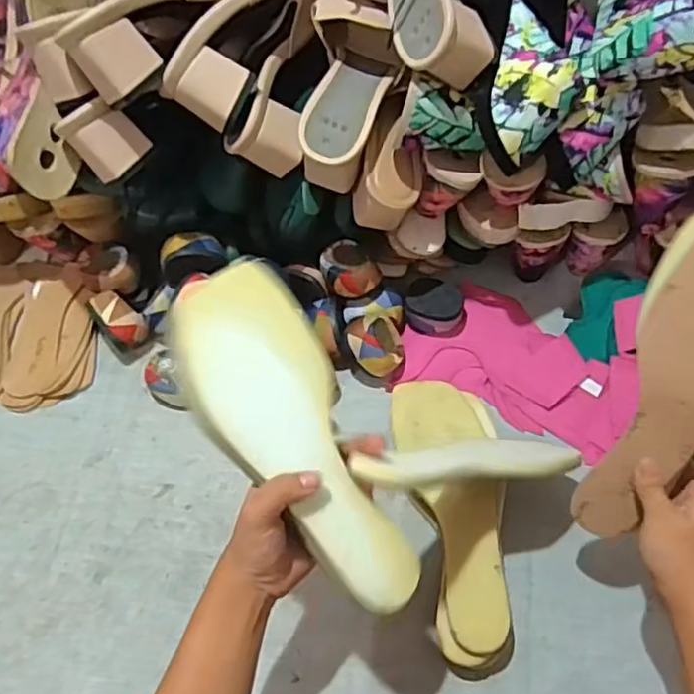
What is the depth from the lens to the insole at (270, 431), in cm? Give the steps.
Opposite edges: (204, 278), (387, 614)
Actual size across the view ≈ 24.8 cm
Size in the image = √((387 - 204)² + (614 - 278)²) = 383 px
Focal length ≈ 630 px
Depth = focal length · actual size / size in the image = 630 · 24.8 / 383 = 40.8 cm
